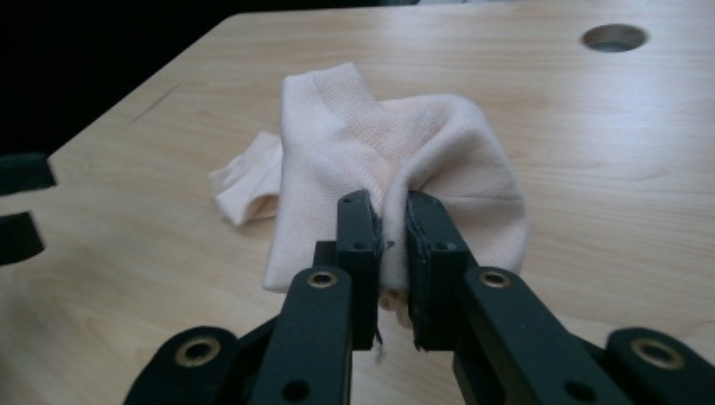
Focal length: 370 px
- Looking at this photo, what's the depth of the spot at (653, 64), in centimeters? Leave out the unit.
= 29.0
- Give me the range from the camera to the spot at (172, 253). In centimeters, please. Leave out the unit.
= 27.9
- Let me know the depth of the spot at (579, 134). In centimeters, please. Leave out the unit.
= 26.1
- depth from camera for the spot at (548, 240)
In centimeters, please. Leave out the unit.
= 21.2
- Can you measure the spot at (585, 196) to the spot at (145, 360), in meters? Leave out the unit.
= 0.290
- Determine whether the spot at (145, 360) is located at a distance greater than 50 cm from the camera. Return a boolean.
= false
